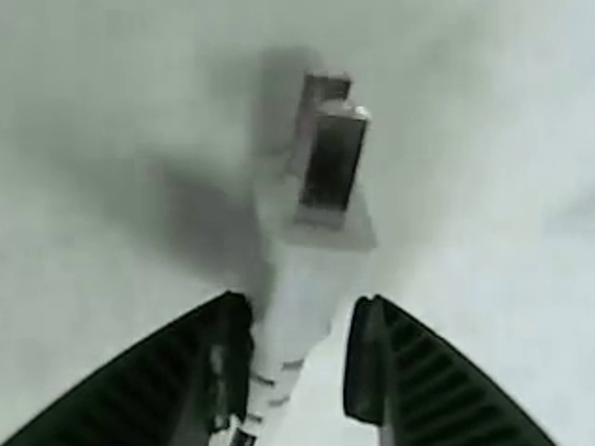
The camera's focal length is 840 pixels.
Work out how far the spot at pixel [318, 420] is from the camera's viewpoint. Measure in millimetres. About 142 mm.
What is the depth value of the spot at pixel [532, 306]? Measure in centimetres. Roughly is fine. It's 13 cm away.
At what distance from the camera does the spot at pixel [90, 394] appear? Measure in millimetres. Around 109 mm.
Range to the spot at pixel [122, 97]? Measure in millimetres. Estimated at 119 mm.
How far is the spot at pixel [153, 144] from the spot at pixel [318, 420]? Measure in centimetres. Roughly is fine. Best guess: 5 cm.
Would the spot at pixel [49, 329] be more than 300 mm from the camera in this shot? no
